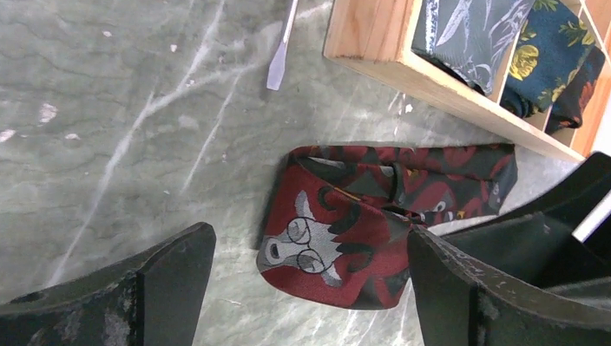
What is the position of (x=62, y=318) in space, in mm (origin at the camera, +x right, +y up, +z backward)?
(-41, -25, -64)

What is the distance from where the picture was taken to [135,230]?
0.507 feet

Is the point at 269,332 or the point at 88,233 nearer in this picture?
the point at 88,233

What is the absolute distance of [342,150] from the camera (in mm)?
220

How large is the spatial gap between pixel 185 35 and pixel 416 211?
0.195 meters

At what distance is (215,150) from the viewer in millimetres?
170

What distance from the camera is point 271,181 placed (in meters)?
0.195

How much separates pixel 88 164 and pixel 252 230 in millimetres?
83

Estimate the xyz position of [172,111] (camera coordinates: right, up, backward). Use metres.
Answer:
(-0.053, 0.025, -0.153)

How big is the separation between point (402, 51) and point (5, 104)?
14.4 centimetres

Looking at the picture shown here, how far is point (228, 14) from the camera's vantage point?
15.9cm

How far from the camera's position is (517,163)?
1.391 feet

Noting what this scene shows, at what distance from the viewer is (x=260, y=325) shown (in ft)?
0.702

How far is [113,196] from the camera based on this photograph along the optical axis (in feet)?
0.480

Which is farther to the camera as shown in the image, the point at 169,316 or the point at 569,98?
the point at 569,98

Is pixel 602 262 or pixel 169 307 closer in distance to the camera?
pixel 169 307

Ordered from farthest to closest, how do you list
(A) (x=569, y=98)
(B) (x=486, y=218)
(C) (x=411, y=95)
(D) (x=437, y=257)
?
(B) (x=486, y=218) > (A) (x=569, y=98) > (C) (x=411, y=95) > (D) (x=437, y=257)

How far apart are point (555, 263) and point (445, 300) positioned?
0.550 feet

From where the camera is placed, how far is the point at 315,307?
24.3cm

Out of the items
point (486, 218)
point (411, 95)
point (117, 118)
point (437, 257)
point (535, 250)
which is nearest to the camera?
point (437, 257)

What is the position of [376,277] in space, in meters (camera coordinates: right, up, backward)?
(0.034, -0.050, -0.175)

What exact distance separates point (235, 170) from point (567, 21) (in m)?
0.231

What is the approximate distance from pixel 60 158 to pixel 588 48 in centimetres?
32.0
